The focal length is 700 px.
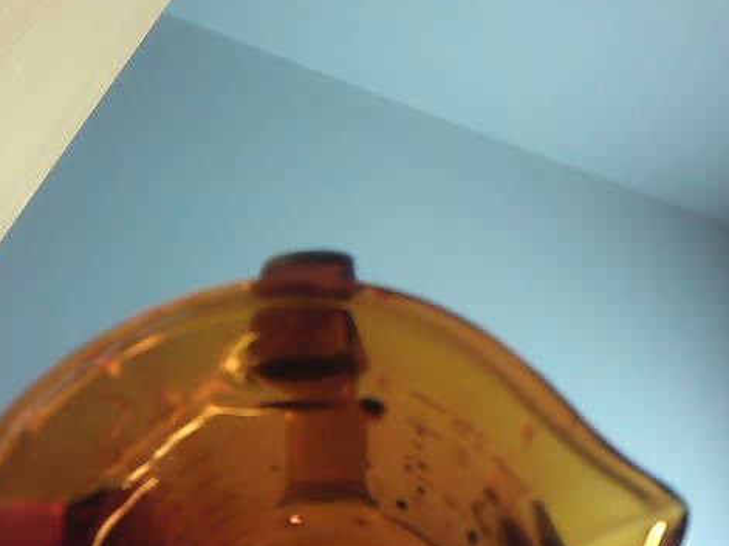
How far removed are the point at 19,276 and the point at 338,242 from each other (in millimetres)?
858

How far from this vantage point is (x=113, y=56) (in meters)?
0.733

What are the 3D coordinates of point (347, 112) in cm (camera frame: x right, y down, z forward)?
(-6.0, -57.0, 246.9)

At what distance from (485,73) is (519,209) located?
48.1cm

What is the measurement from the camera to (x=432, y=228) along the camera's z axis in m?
2.281

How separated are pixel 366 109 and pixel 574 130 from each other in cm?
74.8

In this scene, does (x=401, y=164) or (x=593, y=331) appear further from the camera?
(x=401, y=164)

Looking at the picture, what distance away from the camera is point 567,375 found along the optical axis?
6.901 feet

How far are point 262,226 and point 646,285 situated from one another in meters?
1.300

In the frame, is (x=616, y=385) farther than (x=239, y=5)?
No

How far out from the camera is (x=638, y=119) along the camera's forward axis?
92.70 inches

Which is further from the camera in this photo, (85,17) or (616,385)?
(616,385)

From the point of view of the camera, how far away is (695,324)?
2.310 m

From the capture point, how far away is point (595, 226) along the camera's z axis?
2.452 meters

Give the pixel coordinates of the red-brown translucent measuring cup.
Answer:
[308, 477]

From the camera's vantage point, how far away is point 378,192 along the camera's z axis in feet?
7.565

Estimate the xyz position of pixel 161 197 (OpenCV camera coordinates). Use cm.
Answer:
(-57.7, -21.7, 202.7)

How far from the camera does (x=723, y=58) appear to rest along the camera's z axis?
2.107 meters
